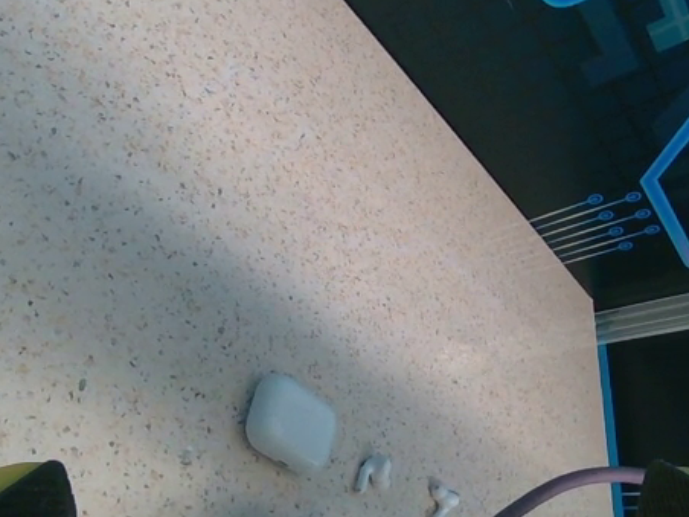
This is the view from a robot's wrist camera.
the spot at pixel [644, 380] or the spot at pixel [595, 31] farther away ... the spot at pixel [644, 380]
measured depth of the spot at pixel [665, 51] ... 22 inches
farther one between the spot at pixel [218, 214] and the spot at pixel [124, 398] ... the spot at pixel [218, 214]
camera-to-spot at pixel [64, 357] distance ... 10 inches
